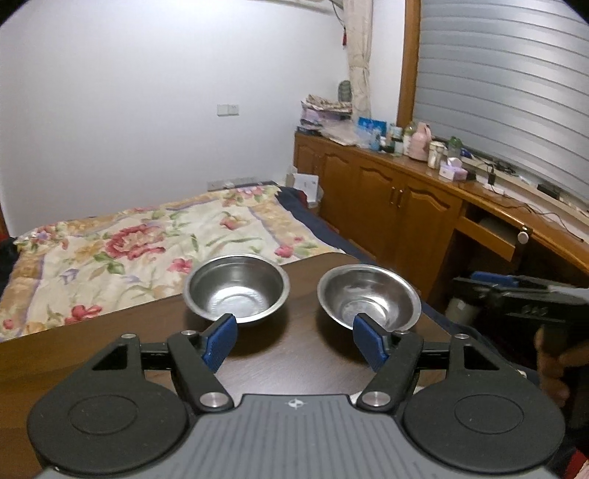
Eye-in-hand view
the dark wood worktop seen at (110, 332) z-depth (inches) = 11.2
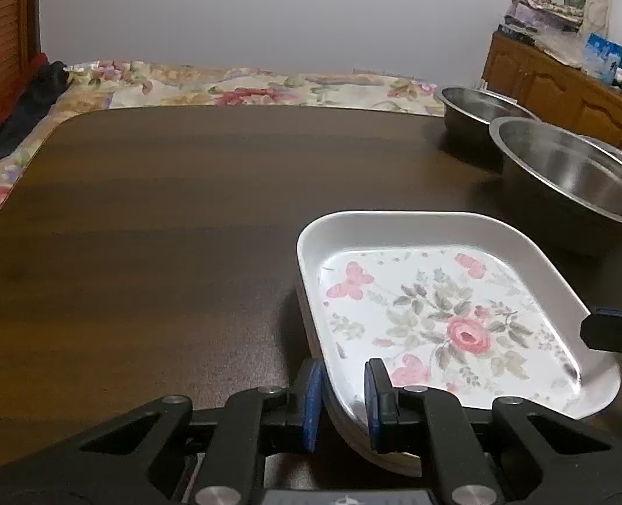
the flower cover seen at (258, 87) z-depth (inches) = 51.8
